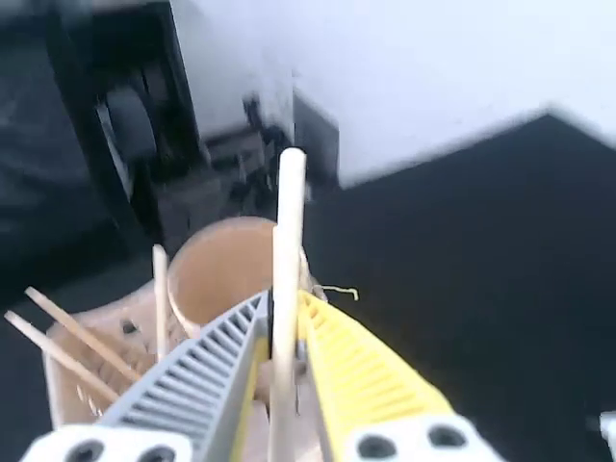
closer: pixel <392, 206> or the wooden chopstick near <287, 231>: The wooden chopstick near <287, 231>.
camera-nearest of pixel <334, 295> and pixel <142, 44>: Pixel <334, 295>.
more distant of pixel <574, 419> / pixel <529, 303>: Pixel <529, 303>.
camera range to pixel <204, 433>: 3.1 inches.
